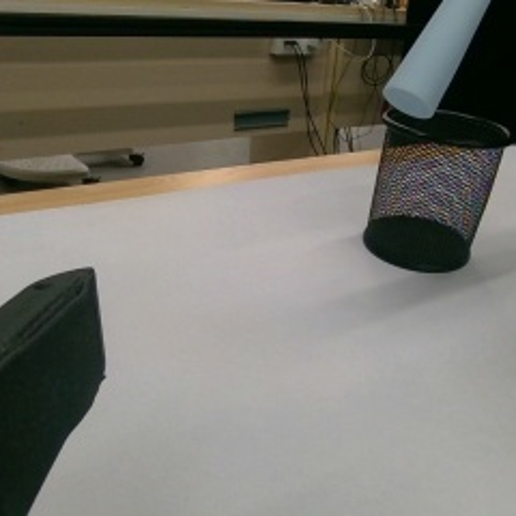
| the cup measured width | 7.7 centimeters |
| the cup size along longest axis | 11.9 centimeters |
